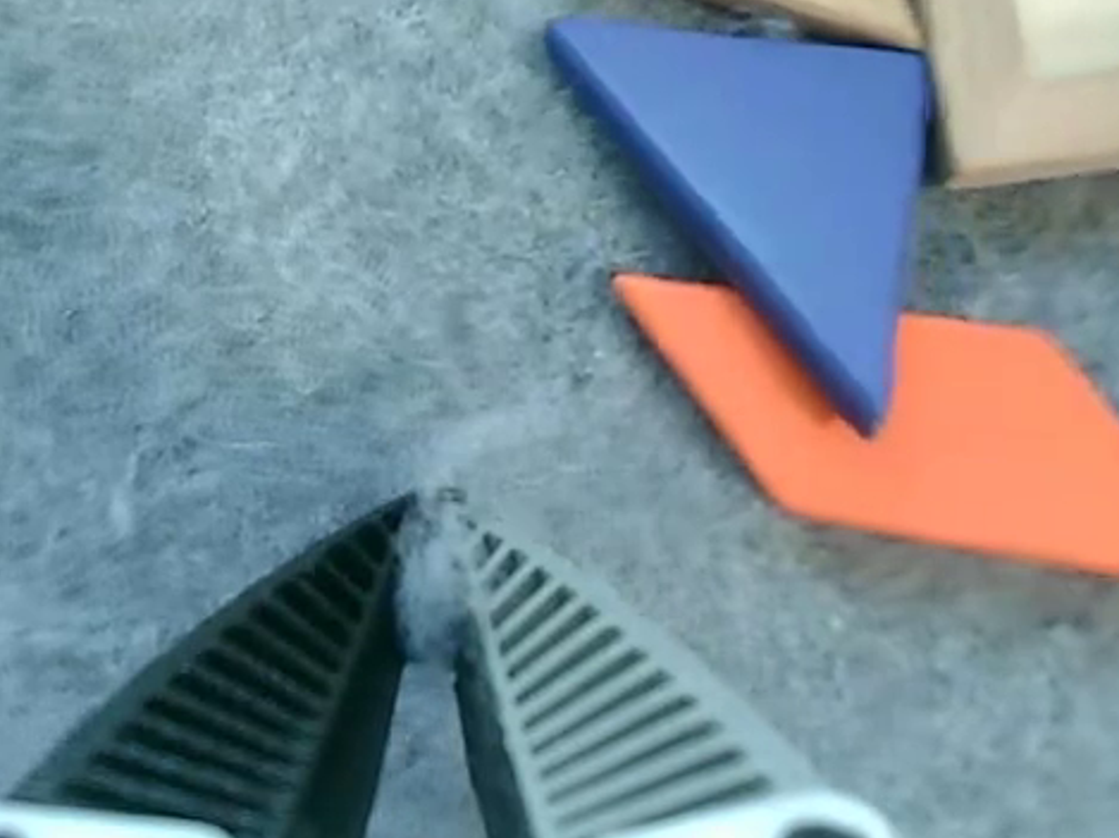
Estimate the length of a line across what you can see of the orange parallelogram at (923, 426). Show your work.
Real size ≈ 2.5 cm
Edge pixels: (905, 537), (941, 318)
Apparent size = √((941 - 905)² + (537 - 318)²) = 222 px
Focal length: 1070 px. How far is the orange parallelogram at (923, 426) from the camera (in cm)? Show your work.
Depth = focal length · real size / apparent size = 1070 · 2.5 / 222 = 12.0 cm
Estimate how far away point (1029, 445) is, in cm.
11.7
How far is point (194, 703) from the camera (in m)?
0.095
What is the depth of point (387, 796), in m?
0.139
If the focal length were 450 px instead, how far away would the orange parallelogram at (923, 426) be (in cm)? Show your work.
Depth = focal length · real size / apparent size = 450 · 2.5 / 222 = 5.1 cm
